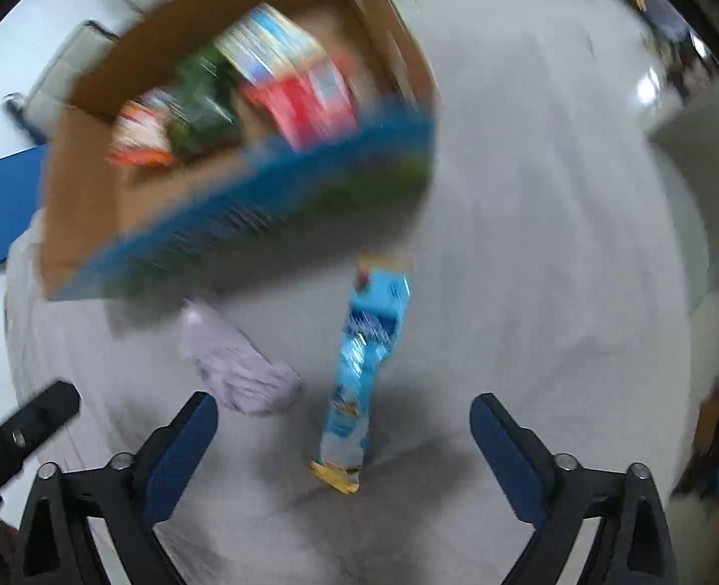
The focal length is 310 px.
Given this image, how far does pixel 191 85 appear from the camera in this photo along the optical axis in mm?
200

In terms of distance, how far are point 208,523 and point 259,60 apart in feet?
1.234

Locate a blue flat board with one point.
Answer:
(9,207)

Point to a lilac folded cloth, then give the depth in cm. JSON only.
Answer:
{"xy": [238, 362], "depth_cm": 20.0}

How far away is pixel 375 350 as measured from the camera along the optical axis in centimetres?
17.6

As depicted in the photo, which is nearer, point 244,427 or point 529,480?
point 529,480

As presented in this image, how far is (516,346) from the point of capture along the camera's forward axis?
162 millimetres

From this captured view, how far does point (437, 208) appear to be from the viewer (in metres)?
0.175

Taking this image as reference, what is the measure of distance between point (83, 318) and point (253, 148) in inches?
10.94

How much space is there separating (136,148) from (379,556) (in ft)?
1.304

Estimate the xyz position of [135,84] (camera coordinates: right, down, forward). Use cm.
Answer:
(-24.2, -23.5, 21.7)

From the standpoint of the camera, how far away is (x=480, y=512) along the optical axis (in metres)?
0.158

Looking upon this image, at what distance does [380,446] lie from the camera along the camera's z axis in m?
0.177

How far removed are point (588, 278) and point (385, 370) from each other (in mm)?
139

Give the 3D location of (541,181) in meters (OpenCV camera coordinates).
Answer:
(0.114, -0.069, 0.161)

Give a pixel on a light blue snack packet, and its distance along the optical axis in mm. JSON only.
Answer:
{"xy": [364, 362], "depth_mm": 178}

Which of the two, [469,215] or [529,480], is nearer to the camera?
[529,480]

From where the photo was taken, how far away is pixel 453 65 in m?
0.174

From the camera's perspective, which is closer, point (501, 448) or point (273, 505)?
point (501, 448)

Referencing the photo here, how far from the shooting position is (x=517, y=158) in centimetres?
16.5

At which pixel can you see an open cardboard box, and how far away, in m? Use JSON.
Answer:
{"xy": [90, 201], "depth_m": 0.218}
